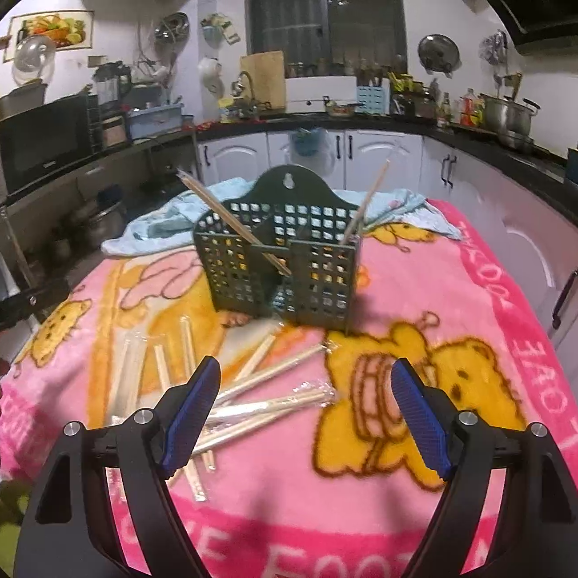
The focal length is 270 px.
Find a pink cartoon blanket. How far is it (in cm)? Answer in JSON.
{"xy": [331, 490], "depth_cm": 16.6}
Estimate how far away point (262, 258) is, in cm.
28.4
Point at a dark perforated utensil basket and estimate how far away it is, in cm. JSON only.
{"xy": [291, 211], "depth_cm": 30.9}
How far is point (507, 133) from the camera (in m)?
0.571
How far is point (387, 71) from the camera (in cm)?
135.4
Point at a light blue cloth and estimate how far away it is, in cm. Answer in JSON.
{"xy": [163, 229], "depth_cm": 52.6}
